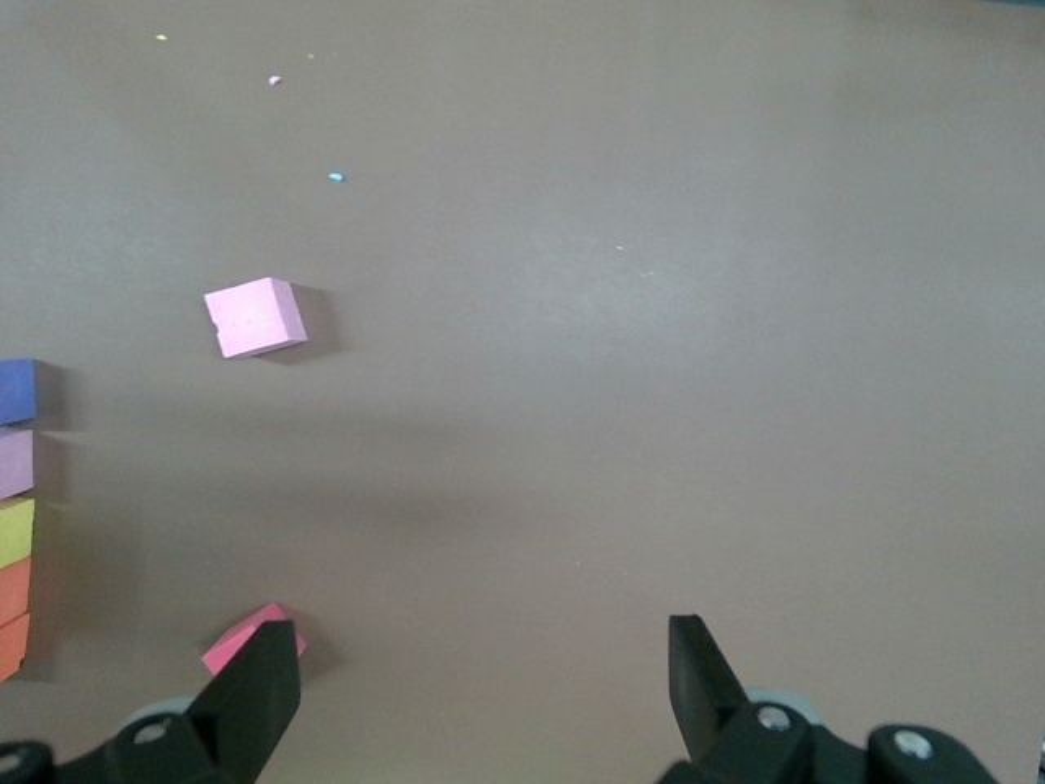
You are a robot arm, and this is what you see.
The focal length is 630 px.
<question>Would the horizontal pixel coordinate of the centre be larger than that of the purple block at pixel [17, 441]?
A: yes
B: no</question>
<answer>A</answer>
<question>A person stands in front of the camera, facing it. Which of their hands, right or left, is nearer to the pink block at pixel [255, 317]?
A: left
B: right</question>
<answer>B</answer>
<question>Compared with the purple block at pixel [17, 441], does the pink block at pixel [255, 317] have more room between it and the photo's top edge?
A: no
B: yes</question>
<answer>A</answer>
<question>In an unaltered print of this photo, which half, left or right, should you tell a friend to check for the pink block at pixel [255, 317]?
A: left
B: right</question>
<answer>A</answer>
